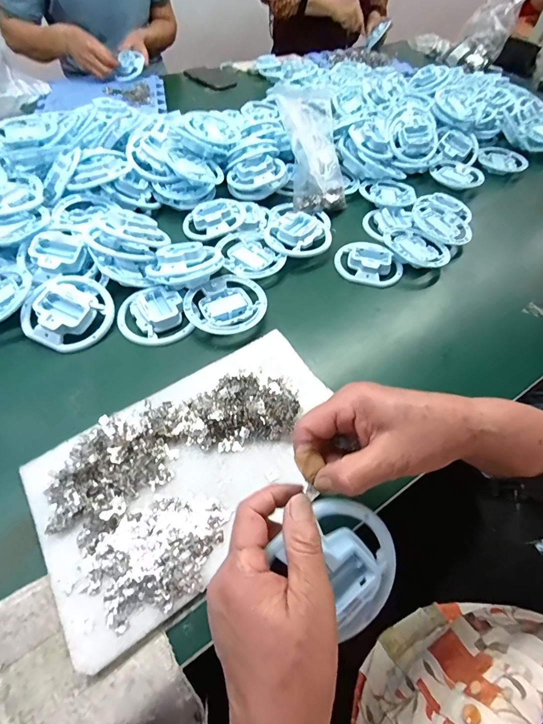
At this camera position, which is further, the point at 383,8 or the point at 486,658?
the point at 383,8

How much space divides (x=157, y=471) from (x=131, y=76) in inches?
44.94

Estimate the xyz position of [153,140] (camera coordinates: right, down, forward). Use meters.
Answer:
(-0.205, -0.385, 0.607)

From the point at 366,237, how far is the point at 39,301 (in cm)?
50.1

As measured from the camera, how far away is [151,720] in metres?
0.244

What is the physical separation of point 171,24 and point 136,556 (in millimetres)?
1557

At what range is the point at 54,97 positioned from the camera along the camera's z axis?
0.860 metres

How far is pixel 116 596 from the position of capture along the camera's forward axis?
10.51 inches

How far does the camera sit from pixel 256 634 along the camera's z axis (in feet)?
0.612

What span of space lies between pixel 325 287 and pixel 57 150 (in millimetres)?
510

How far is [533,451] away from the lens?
246 millimetres

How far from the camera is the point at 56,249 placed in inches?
18.53

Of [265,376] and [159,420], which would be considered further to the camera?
[265,376]

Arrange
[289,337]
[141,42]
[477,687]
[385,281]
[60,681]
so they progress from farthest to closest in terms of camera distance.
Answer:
[141,42] > [385,281] > [289,337] > [477,687] > [60,681]

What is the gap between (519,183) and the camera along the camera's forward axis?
2.472 ft

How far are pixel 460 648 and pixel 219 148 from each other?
788mm

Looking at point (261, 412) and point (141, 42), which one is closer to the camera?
point (261, 412)

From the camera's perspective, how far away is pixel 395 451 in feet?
0.743

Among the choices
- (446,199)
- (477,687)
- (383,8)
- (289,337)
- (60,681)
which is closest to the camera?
(60,681)

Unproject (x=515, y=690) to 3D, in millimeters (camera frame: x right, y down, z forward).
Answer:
(181, 243, 259)

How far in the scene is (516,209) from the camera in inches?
29.84

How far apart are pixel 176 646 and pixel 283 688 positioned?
0.131m

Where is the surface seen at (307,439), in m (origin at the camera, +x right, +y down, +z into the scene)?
(0.025, 0.055, 0.247)
